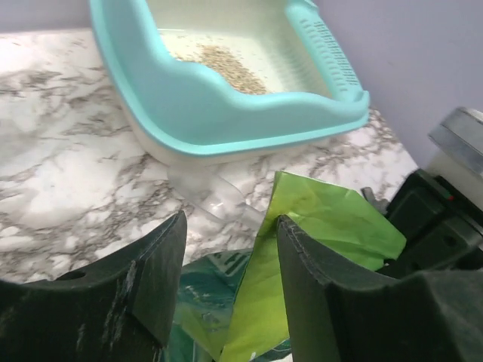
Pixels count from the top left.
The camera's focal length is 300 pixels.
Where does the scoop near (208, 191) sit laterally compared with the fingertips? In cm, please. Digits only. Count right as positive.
-4.7
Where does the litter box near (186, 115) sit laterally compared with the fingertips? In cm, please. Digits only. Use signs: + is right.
-5.6
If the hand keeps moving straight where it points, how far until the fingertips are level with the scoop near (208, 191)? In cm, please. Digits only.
20.0
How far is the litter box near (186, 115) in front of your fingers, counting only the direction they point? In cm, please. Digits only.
18.7
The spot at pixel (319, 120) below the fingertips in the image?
no
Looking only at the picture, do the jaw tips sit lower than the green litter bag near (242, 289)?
no
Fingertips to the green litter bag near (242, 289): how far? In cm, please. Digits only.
4.2
